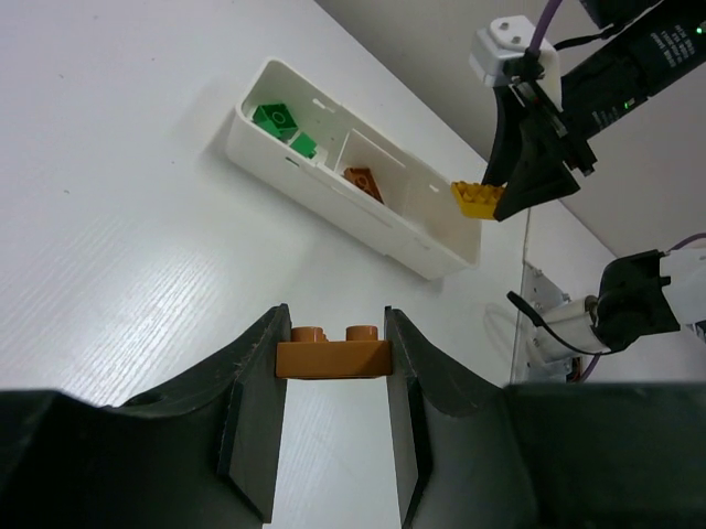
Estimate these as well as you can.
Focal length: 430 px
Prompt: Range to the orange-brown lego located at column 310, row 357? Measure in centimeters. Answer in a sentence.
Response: From the viewpoint of this photo, the orange-brown lego located at column 310, row 357 is 12.5 cm away.

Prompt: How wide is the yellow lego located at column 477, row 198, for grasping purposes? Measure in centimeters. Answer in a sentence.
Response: Side to side, the width of the yellow lego located at column 477, row 198 is about 4.0 cm.

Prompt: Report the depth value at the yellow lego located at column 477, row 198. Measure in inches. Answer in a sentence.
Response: The range from the camera to the yellow lego located at column 477, row 198 is 16.7 in.

